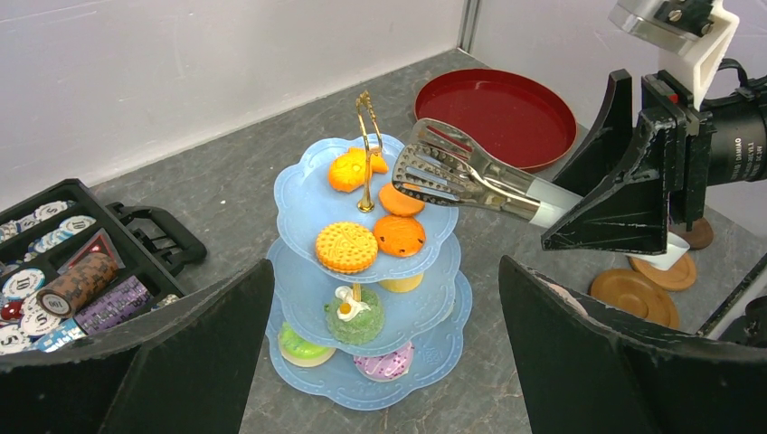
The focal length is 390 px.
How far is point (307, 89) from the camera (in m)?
0.771
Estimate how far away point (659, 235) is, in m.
0.264
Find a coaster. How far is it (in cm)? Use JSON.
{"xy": [621, 287], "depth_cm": 52.3}
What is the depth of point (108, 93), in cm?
57.3
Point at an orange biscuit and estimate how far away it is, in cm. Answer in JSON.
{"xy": [345, 246], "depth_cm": 30.0}
